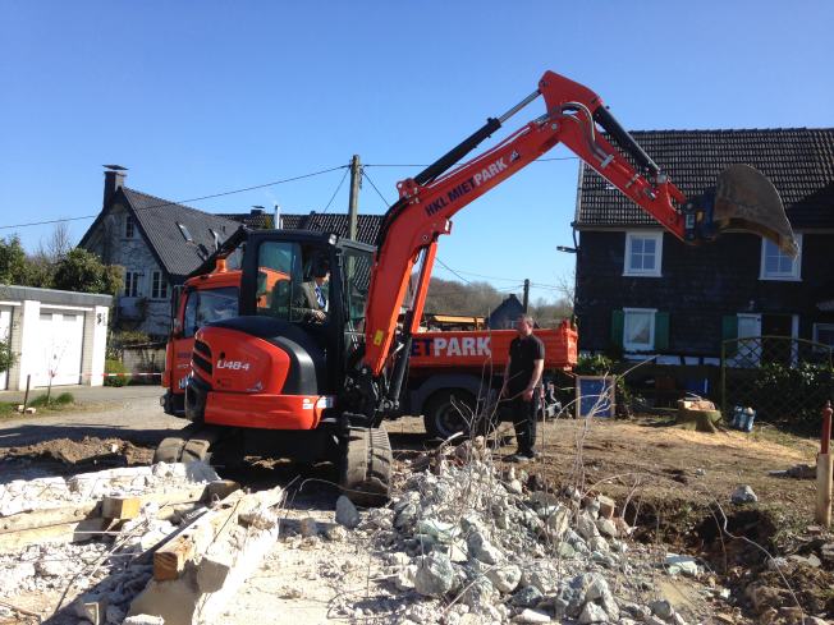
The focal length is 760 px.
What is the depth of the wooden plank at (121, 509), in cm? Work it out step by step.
Edge pixels: (100, 507), (142, 507)
Actual span ≈ 30.6 cm
Apparent span = 142 - 100 = 42 px
Distance = focal length · actual span / apparent span = 760 · 30.6 / 42 = 553.7 cm
